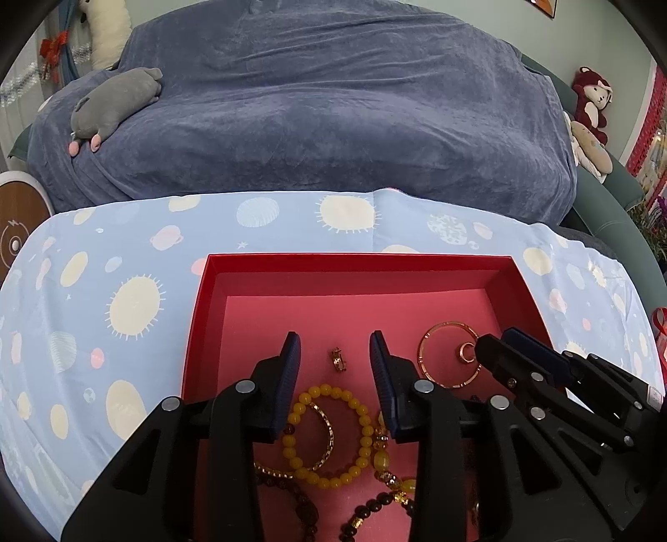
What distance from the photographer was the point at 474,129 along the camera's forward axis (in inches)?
26.56

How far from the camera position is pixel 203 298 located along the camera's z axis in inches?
5.56

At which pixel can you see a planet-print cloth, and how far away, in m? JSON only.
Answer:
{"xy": [125, 259], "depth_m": 0.206}

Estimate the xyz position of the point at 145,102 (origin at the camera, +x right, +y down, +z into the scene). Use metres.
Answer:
(-0.740, -0.661, 0.634)

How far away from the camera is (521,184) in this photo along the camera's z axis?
2.257ft

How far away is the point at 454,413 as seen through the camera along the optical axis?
61 mm

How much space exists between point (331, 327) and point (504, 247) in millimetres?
240

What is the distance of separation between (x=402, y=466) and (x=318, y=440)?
0.192ft

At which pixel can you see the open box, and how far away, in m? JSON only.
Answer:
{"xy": [359, 261], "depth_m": 0.173}

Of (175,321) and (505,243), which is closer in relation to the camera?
(175,321)

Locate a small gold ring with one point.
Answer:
[339,360]

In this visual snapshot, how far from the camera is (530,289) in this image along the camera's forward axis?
23.0 centimetres

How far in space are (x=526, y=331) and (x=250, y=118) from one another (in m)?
0.716

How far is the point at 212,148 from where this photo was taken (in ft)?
1.867

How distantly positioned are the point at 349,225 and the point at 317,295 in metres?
0.094

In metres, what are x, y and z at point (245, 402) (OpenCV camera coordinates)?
(-0.028, 0.042, 0.070)

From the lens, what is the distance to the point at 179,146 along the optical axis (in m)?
0.551

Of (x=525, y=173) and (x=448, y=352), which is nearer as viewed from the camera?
(x=448, y=352)

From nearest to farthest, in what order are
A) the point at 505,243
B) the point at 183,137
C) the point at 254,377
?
1. the point at 254,377
2. the point at 505,243
3. the point at 183,137

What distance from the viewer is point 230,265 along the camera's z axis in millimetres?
163
